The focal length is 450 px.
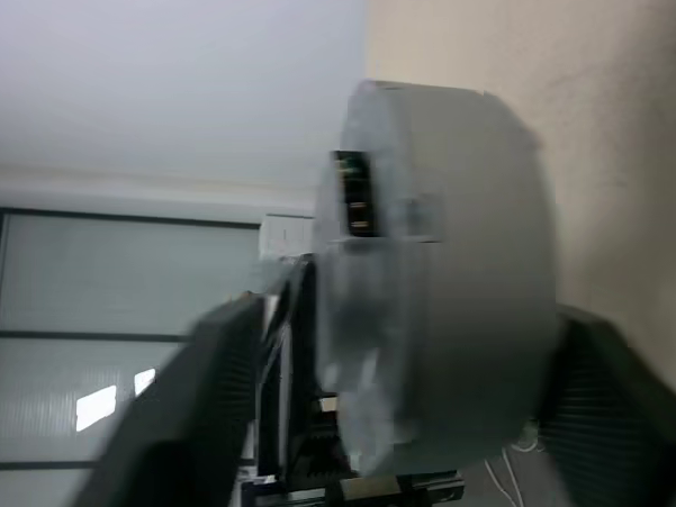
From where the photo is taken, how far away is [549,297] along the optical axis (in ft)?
0.241

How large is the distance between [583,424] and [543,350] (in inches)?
0.52

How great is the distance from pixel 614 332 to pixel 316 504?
13.3 cm

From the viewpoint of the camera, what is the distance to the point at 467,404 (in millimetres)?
76

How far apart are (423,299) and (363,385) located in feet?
0.115

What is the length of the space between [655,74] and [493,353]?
14.6cm

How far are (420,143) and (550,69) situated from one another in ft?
0.588

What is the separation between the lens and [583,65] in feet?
0.635

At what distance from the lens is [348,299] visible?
0.287ft

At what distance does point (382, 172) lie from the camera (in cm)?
8.3

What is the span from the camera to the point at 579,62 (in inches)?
7.68

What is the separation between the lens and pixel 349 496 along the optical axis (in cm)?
15.8

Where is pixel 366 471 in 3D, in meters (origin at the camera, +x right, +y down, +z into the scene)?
(0.006, 0.049, 0.098)

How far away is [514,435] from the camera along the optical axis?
8.4cm

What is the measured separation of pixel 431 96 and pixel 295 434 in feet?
0.394

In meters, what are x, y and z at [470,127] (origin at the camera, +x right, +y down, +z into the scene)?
(0.024, -0.023, 0.082)

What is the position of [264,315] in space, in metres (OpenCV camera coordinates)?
(-0.017, 0.014, 0.100)

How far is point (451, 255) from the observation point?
7.0cm
